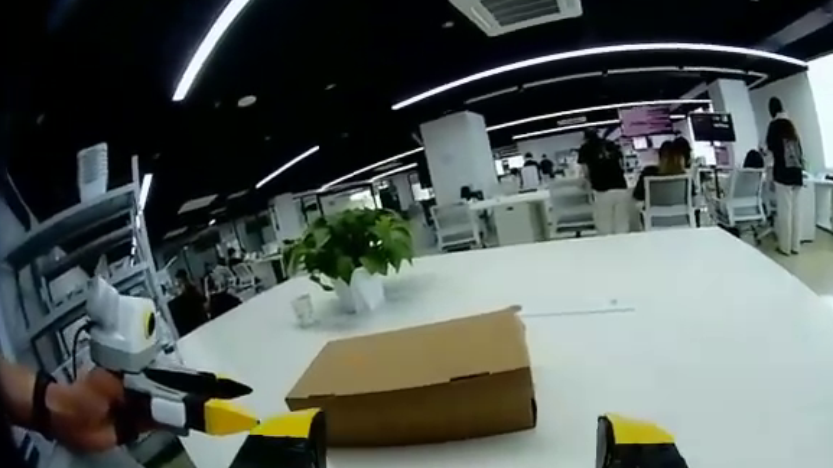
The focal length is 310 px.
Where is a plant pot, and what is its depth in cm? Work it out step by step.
Location: (364, 293)
Edge pixels: (339, 301), (381, 281)
Apparent span = √((381 - 339)² + (301 - 281)²) = 47 px
Physical span ≈ 13.9 cm
Depth = focal length · physical span / apparent span = 310 · 13.9 / 47 = 91.7 cm
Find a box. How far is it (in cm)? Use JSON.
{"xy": [441, 380], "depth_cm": 29.7}
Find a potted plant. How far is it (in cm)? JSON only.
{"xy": [348, 249], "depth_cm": 75.6}
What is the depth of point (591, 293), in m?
0.614
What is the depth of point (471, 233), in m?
3.493
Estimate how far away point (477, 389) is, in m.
0.294
